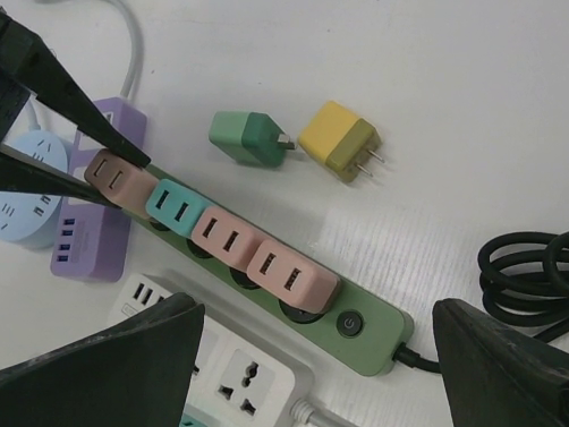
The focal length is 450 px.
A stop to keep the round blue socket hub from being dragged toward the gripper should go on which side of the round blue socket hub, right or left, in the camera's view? Right.
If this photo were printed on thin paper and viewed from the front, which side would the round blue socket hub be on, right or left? Left.
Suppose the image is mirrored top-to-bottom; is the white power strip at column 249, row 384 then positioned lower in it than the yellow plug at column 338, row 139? No.
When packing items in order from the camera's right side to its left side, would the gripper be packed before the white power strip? Yes.
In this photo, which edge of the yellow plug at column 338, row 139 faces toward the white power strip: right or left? Left.
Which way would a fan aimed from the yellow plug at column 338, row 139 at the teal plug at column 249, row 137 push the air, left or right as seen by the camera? Left.
